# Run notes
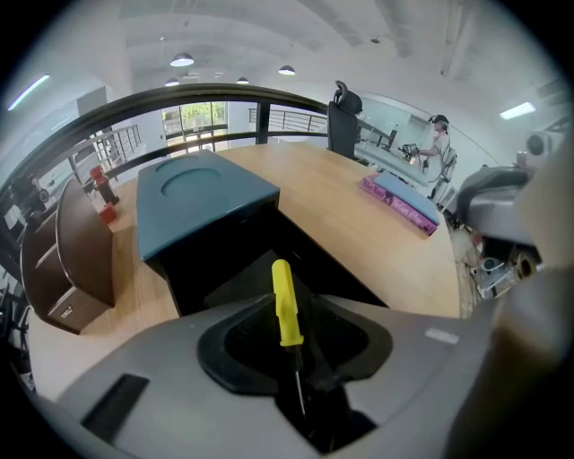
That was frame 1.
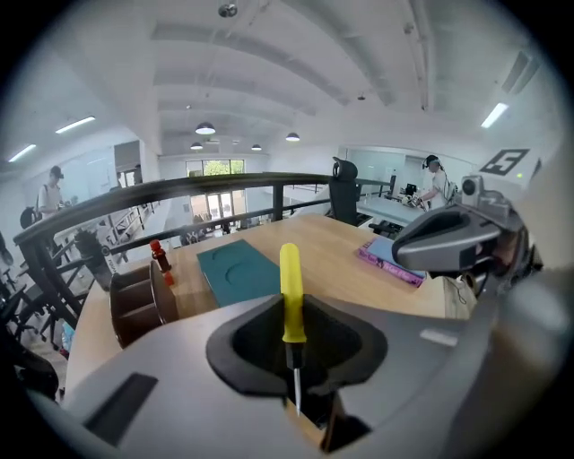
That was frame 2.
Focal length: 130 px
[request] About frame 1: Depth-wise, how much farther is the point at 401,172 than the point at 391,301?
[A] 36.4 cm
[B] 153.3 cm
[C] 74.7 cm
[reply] C
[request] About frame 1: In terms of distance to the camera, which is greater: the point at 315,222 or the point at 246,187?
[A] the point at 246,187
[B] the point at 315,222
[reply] B
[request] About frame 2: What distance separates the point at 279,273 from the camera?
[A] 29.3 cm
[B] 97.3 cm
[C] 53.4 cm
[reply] A
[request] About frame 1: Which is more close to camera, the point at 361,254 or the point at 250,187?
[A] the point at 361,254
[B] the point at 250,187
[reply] B
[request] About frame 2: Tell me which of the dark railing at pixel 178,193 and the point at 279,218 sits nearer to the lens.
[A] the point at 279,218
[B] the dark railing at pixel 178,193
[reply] B
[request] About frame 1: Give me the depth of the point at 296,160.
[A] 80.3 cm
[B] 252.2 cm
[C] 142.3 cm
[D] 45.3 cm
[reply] D
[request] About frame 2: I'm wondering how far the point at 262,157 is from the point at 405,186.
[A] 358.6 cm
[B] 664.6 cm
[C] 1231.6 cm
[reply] B
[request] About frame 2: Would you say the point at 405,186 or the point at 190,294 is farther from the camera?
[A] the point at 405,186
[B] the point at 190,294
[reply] A
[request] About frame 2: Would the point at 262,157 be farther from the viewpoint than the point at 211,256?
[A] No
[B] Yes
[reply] B
